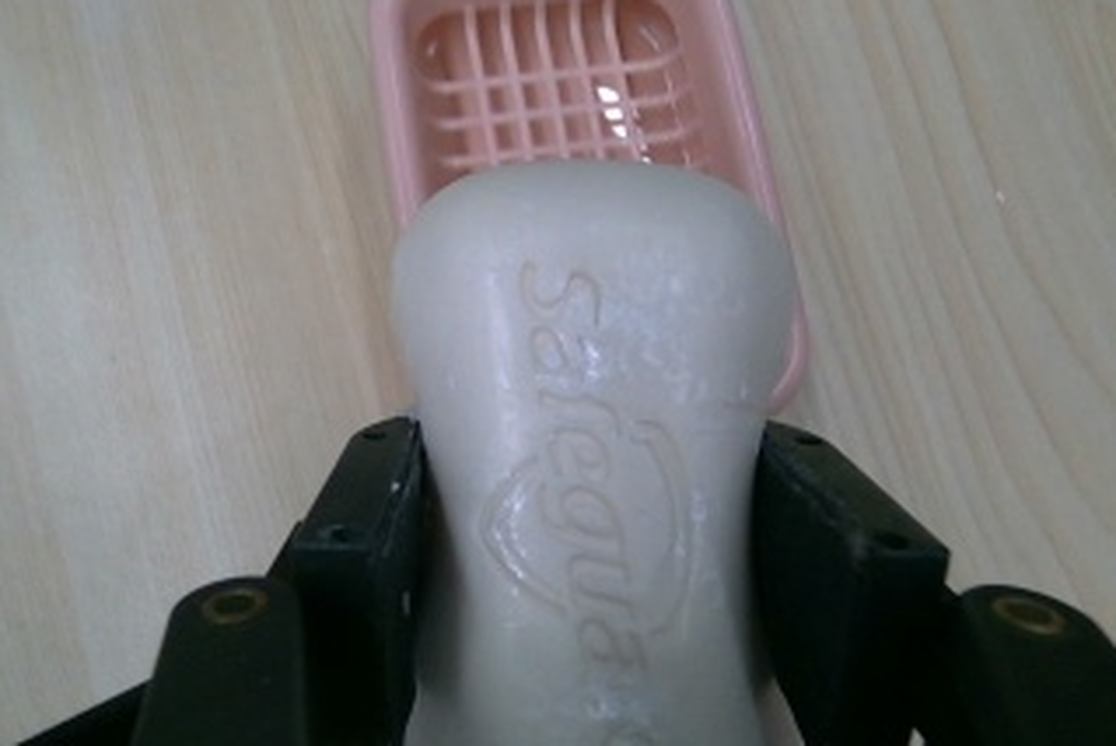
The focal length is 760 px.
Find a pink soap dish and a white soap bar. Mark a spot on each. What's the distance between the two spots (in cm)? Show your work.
Pink soap dish: at (757, 155), depth ≈ 16.8 cm
White soap bar: at (592, 432), depth ≈ 6.8 cm
Offset across the image ≈ 7.7 cm
Depth offset = 16.8 - 6.8 = 10.0 cm
Distance = √(offset across the image² + depth offset²) = √(7.7² + 10.0²) = 12.6 cm
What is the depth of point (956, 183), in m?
0.206
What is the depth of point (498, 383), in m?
0.070
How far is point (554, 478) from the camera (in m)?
0.068
